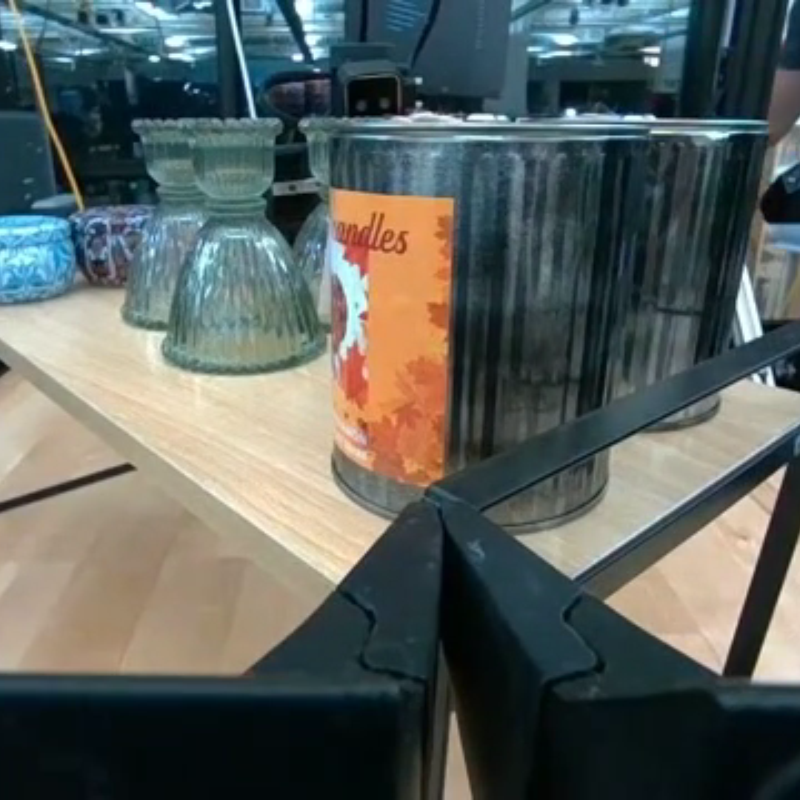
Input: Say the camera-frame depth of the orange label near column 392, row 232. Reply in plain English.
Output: Relative to the camera, the orange label near column 392, row 232 sits at a depth of 0.150 meters.
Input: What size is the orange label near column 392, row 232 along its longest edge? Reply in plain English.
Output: The span of the orange label near column 392, row 232 along its longest direction is 0.063 meters.
